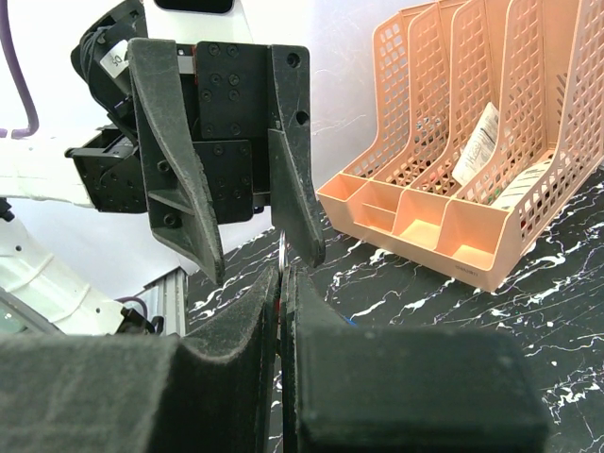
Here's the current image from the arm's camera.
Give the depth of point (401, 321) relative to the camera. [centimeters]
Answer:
Looks like 49.9 centimeters.
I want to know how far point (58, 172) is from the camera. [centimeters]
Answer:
30.9 centimeters from the camera.
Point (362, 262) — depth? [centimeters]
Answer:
The camera is 61.9 centimeters from point (362, 262).
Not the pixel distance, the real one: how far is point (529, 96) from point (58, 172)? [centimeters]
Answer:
roughly 61.9 centimeters
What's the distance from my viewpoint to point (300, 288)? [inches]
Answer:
It's 4.4 inches away.
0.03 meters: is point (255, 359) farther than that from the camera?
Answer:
yep
